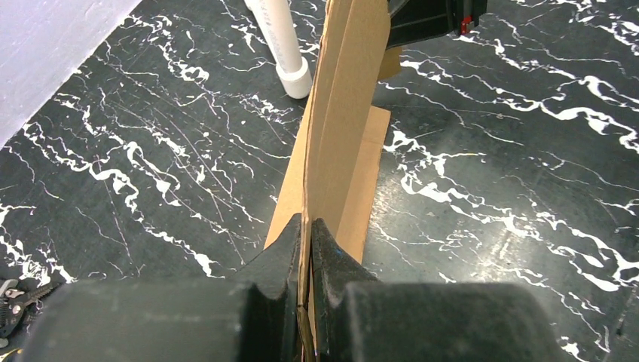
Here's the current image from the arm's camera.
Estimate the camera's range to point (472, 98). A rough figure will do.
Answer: ~36 centimetres
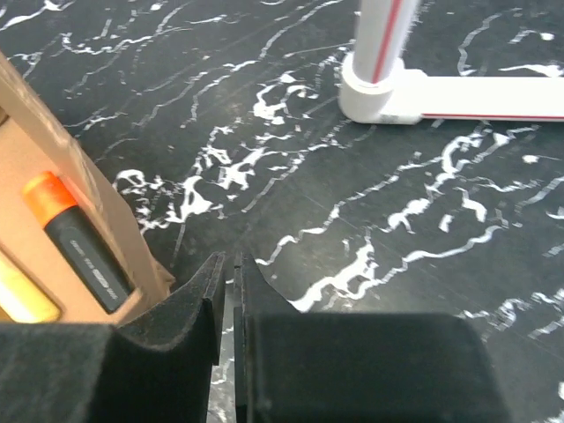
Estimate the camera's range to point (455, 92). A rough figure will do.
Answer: ~24 centimetres
